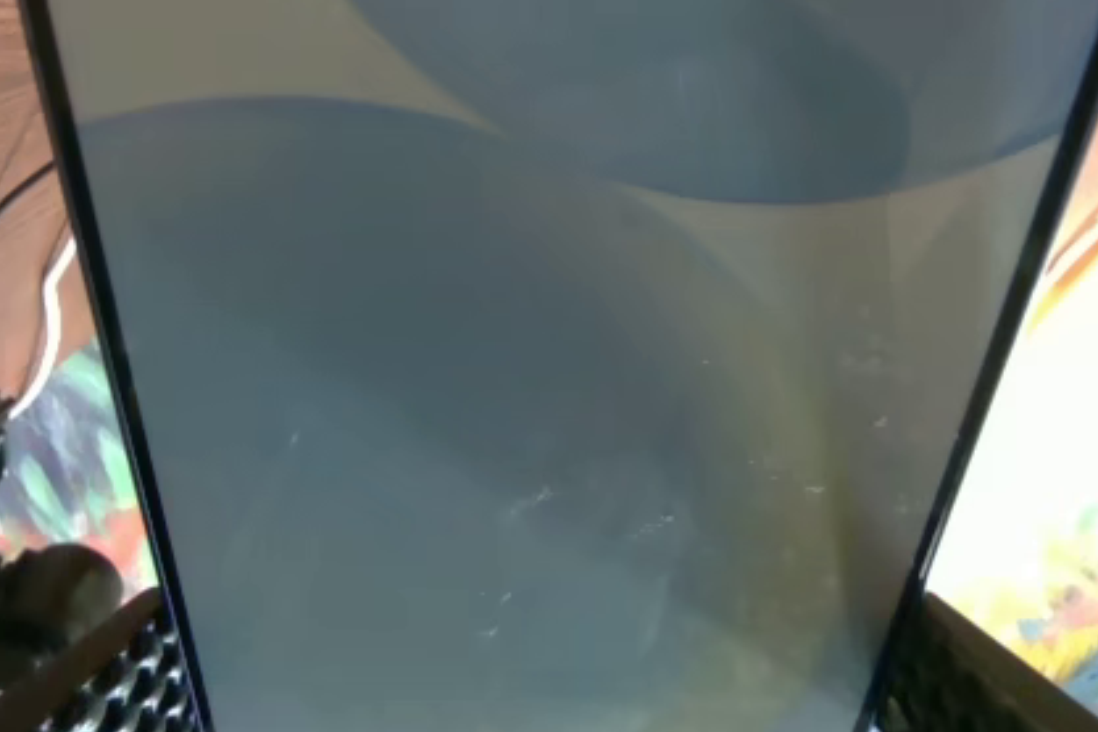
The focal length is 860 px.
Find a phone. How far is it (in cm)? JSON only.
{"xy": [572, 151], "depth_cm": 6.4}
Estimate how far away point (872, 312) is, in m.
0.069
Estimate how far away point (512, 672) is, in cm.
8.7
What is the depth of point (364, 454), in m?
0.075
